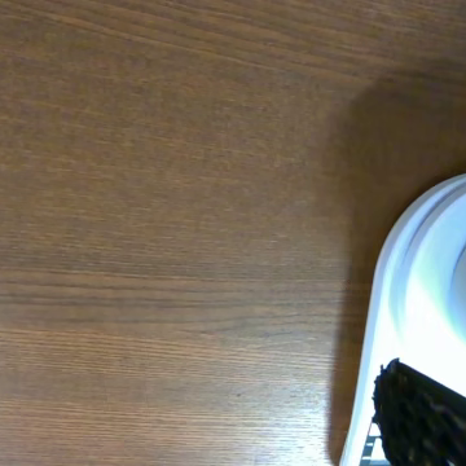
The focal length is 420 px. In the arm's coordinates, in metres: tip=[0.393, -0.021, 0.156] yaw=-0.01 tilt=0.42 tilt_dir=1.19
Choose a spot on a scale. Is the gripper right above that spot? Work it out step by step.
Scale: pixel (409, 330)
Where the gripper would land: (143, 270)
Offset right in the image ≈ 0.160 m
Offset up in the image ≈ -0.035 m
Image right, in the arm's axes = (cos(yaw), sin(yaw)) = (cos(-0.01), sin(-0.01)) = (1.000, -0.010)
Image up, in the arm's axes = (-sin(yaw), cos(yaw)) = (0.010, 1.000)
Move = offset right * image right + offset up * image up = 0.160 * (1.000, -0.010) + (-0.035) * (0.010, 1.000) = (0.160, -0.037) m
New position = tip + move = (0.393, -0.021) + (0.160, -0.037) = (0.553, -0.058) m
Distance to move = sqrt(0.160^2 + (-0.037)^2) = 0.164 m
Lined up (within 0.02 m)? 0.164 >= 0.02, so no
